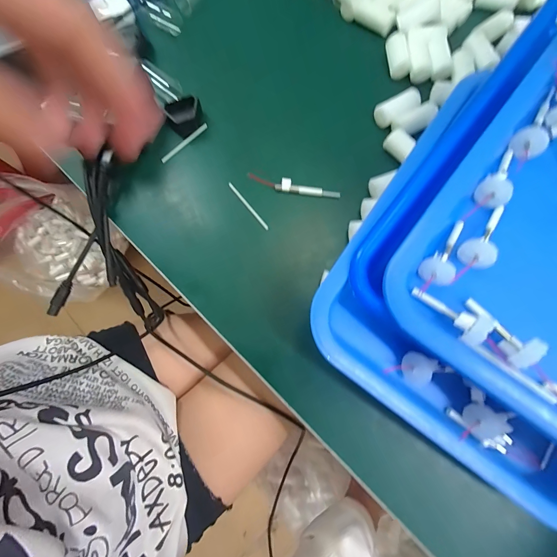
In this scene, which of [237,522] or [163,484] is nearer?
[163,484]

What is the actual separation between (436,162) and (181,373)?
0.40m

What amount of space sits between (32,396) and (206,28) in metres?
0.49

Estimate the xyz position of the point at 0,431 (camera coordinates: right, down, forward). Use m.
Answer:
(-0.233, 0.127, 0.237)

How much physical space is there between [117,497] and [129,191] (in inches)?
12.12

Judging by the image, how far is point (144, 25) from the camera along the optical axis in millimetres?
338

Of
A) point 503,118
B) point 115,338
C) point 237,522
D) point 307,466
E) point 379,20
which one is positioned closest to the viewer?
point 503,118

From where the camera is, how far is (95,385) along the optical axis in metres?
0.34

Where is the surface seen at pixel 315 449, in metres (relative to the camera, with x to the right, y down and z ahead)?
(0.065, 0.306, 0.534)

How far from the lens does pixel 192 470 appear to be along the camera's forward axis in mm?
354

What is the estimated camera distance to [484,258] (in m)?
0.20

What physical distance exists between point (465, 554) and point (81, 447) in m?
0.36

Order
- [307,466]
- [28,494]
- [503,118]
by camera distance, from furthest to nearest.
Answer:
1. [307,466]
2. [28,494]
3. [503,118]

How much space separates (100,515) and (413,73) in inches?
20.79

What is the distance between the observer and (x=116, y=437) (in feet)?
1.05

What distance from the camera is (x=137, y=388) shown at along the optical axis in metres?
0.38

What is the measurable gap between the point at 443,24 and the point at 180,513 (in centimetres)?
59.9

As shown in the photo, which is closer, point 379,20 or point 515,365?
point 515,365

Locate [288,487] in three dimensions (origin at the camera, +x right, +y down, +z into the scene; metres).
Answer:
(0.017, 0.406, 0.578)

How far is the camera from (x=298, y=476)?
0.57m

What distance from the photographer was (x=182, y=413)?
405 millimetres

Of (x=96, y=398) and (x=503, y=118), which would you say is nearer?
(x=503, y=118)

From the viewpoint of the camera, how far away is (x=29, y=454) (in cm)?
25.2
